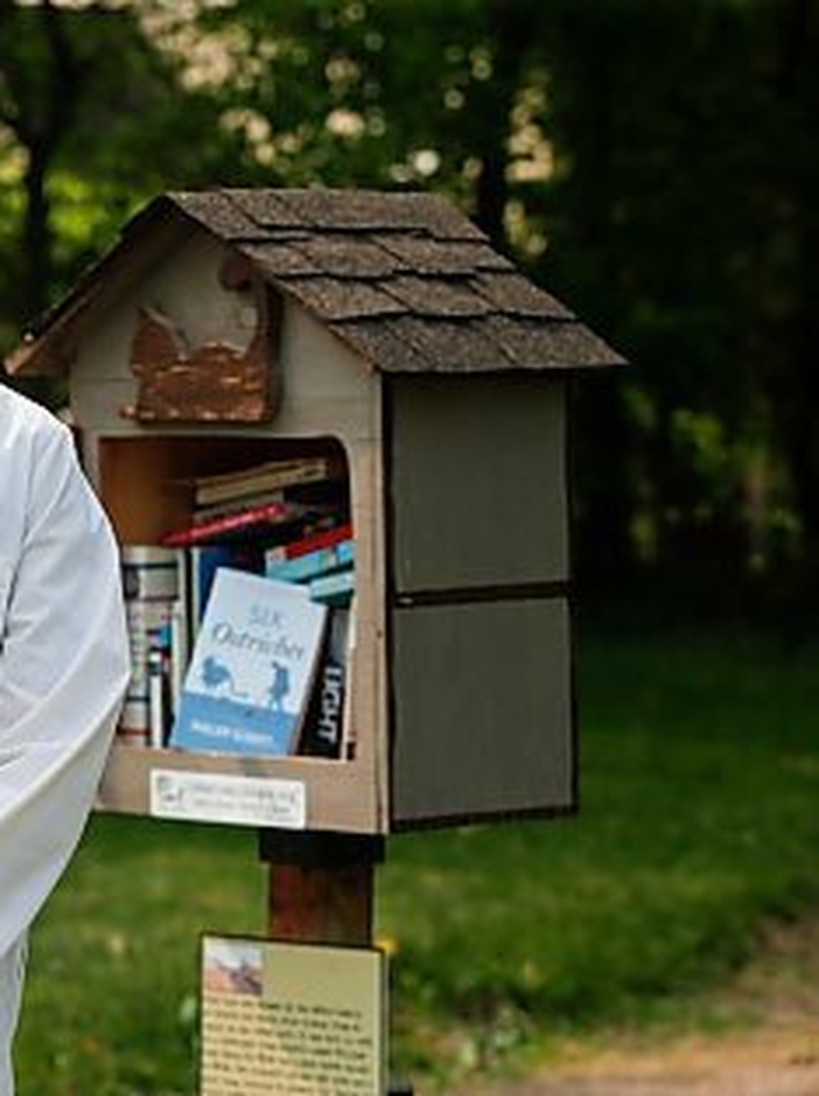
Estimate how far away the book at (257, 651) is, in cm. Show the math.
Edges: (271, 578), (230, 754)
True size ≈ 29.2 cm
Size in the image = √((271 - 230)² + (754 - 578)²) = 181 px
Focal length ≈ 5210 px
Distance from the camera = focal length × true size / size in the image = 5210 × 29.2 / 181 = 840.5 cm
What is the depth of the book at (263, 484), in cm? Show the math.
Edges: (194, 491), (333, 471)
True size ≈ 23.2 cm
Size in the image = √((333 - 194)² + (491 - 471)²) = 140 px
Distance from the camera = focal length × true size / size in the image = 5210 × 23.2 / 140 = 863.4 cm
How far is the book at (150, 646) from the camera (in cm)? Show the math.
Edges: (152, 545), (148, 746)
True size ≈ 33.4 cm
Size in the image = √((152 - 148)² + (746 - 545)²) = 201 px
Distance from the camera = focal length × true size / size in the image = 5210 × 33.4 / 201 = 865.7 cm
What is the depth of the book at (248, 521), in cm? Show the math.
Edges: (162, 541), (308, 505)
True size ≈ 24.7 cm
Size in the image = √((308 - 162)² + (541 - 505)²) = 150 px
Distance from the camera = focal length × true size / size in the image = 5210 × 24.7 / 150 = 857.9 cm
